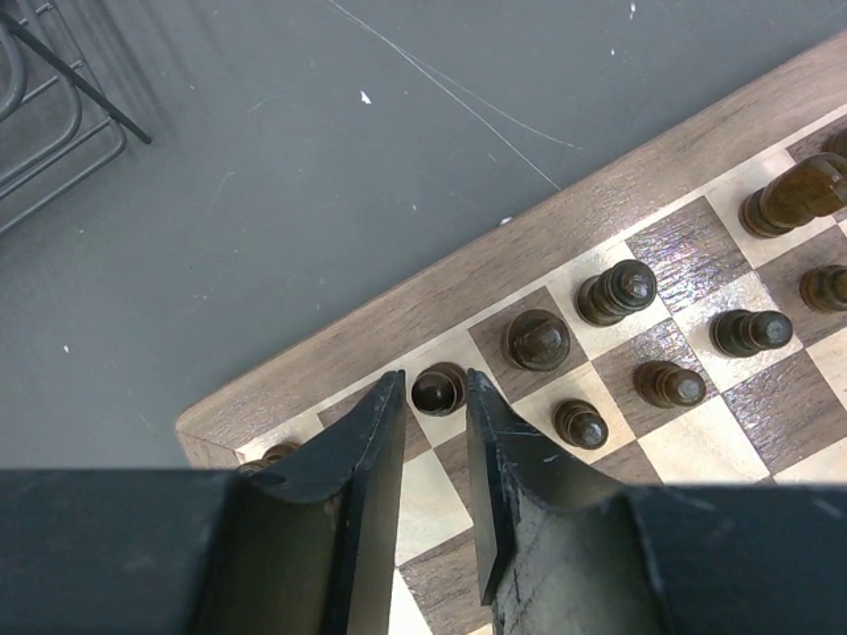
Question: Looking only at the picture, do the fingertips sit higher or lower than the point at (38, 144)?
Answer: Lower.

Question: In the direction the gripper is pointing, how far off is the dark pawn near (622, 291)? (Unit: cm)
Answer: 0.8 cm.

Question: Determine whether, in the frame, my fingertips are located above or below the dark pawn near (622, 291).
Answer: Below.

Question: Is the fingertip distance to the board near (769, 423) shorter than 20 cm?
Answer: Yes.

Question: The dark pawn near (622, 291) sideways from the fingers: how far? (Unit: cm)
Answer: 4.7 cm right.

